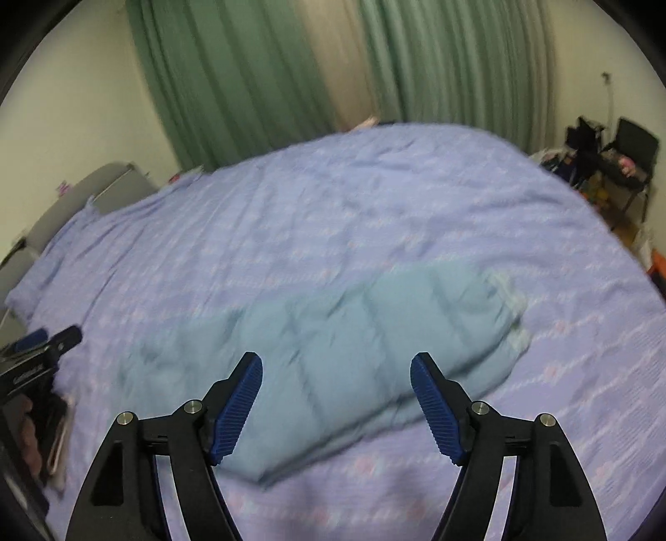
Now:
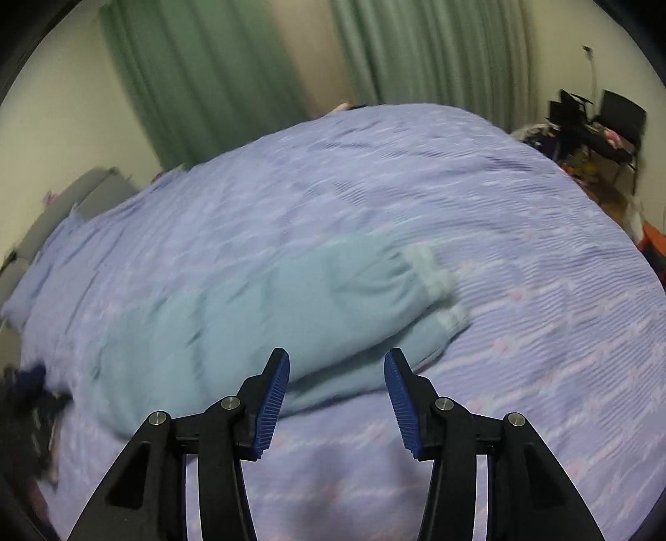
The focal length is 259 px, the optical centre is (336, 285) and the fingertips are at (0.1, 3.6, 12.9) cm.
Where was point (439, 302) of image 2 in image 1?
[512, 325]
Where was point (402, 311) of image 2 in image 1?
[499, 330]
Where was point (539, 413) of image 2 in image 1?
[579, 426]
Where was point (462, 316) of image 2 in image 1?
[527, 341]
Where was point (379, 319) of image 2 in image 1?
[483, 337]
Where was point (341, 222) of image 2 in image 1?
[403, 248]
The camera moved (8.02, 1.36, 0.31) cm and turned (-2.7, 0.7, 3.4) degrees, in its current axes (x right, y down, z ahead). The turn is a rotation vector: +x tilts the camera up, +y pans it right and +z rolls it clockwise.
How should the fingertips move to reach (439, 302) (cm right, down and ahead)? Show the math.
Same point in image 1: (512, 325)
Lens distortion: too large to triangulate
Depth by eye ≈ 21.6 cm
Right of the camera ≈ 9.2 cm
Down from the camera ≈ 1.5 cm
From the fingertips = (right, down, depth) - fingertips = (9.2, 1.5, 21.6) - (0.1, 3.6, 12.9) = (9.1, -2.1, 8.7) cm
Would the fingertips close on that exact spot? no
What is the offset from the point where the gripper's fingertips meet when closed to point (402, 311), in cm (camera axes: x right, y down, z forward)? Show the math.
Same point in image 1: (499, 330)
Lens distortion: too large to triangulate
Depth by eye ≈ 20.5 cm
Right of the camera ≈ 5.4 cm
Down from the camera ≈ 2.1 cm
From the fingertips = (right, down, depth) - fingertips = (5.4, 2.1, 20.5) - (0.1, 3.6, 12.9) = (5.3, -1.5, 7.6) cm
Would the fingertips close on that exact spot? no
